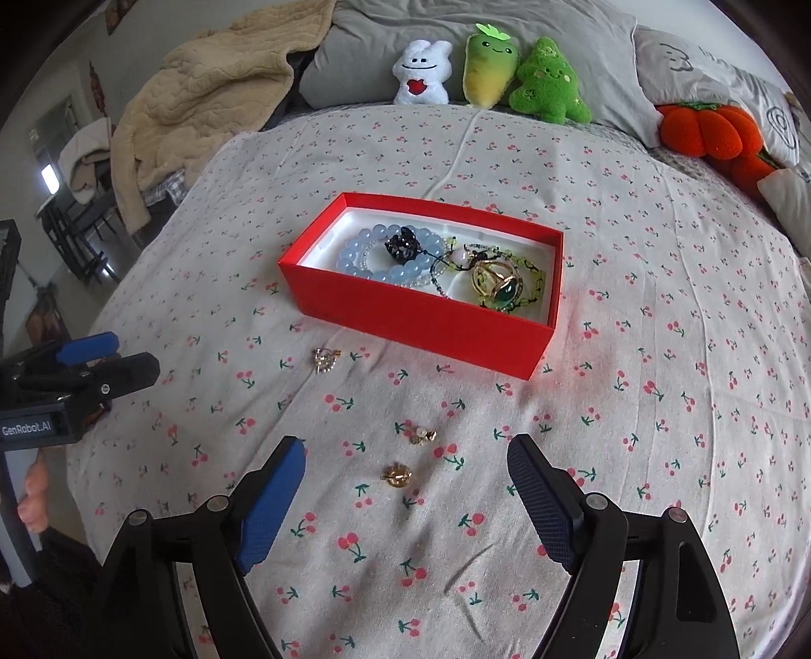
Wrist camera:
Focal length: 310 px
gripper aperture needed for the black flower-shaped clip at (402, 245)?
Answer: Something like 2.1 cm.
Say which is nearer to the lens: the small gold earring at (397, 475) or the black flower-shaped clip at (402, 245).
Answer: It's the small gold earring.
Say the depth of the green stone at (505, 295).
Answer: 17.5 cm, roughly.
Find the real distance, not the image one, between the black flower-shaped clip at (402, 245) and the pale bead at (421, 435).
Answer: Roughly 12.2 cm in a straight line.
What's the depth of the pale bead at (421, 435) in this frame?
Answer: 17.5 cm or so.
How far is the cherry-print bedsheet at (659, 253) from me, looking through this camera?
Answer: Roughly 23.9 cm.
